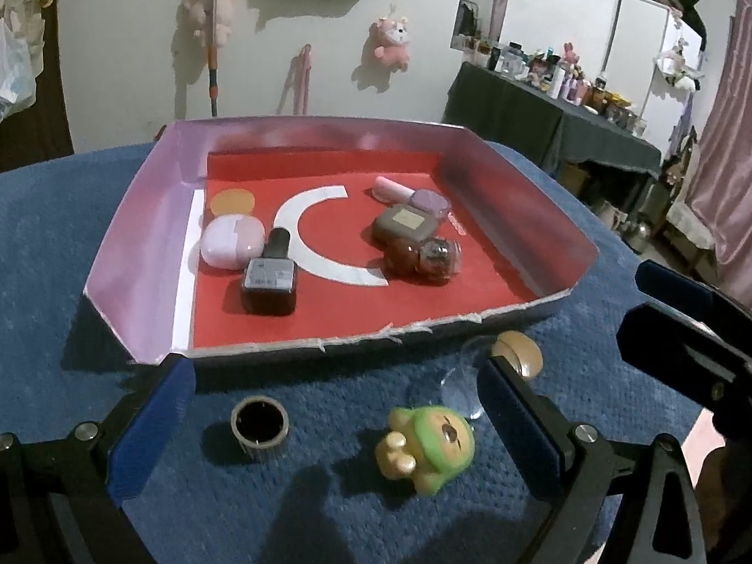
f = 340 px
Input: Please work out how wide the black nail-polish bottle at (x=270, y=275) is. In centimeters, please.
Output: approx. 3.2 cm
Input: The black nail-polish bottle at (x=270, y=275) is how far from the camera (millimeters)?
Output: approx. 213 mm
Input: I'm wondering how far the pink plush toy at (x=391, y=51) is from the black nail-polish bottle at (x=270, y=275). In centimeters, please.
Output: approx. 139.0 cm
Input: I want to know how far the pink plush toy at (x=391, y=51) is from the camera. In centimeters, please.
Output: approx. 124.3 cm
